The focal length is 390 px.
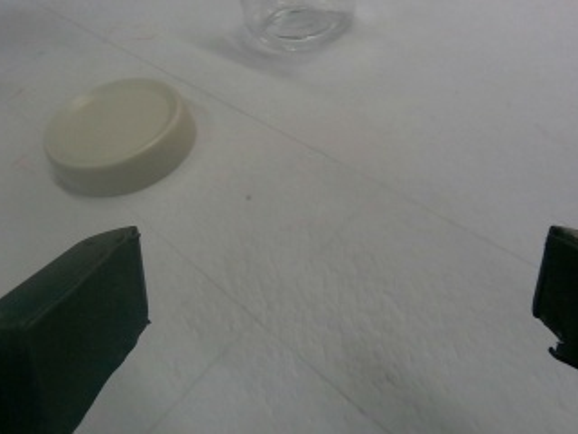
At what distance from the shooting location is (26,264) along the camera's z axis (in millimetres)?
199

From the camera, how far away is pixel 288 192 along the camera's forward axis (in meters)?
0.206

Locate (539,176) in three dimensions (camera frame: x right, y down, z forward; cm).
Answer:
(12.5, -2.0, 19.1)

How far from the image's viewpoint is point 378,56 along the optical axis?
0.271 m

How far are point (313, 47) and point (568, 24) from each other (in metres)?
0.180

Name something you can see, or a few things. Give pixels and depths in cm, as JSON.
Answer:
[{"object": "lid", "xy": [120, 134], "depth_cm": 22.1}]

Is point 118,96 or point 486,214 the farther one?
point 118,96

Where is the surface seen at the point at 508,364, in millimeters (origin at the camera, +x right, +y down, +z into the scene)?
(81, 54, 141)

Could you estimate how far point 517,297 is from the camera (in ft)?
0.510

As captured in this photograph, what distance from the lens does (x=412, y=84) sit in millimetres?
248

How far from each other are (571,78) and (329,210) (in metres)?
0.177

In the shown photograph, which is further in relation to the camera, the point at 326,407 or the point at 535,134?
the point at 535,134

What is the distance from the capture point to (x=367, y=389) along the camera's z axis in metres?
0.143

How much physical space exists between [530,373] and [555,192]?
92 mm

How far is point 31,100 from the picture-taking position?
0.949 ft

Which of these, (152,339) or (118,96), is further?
(118,96)

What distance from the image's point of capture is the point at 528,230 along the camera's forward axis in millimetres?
173
